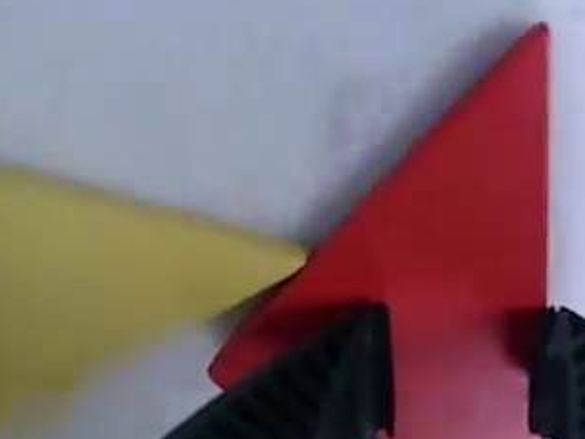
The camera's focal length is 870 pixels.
Q: How far is the spot at (x=510, y=97) from where the picture was taken? Reply in plain English.
A: About 13.8 cm.
Q: How much further from the camera does the spot at (x=181, y=380) appear to be than the spot at (x=528, y=95)? Reply in plain English.
A: Looks like 2.5 cm.
Q: need distance the spot at (x=381, y=114) to the spot at (x=528, y=95)
Reply in plain English.
A: Close to 2.5 cm.
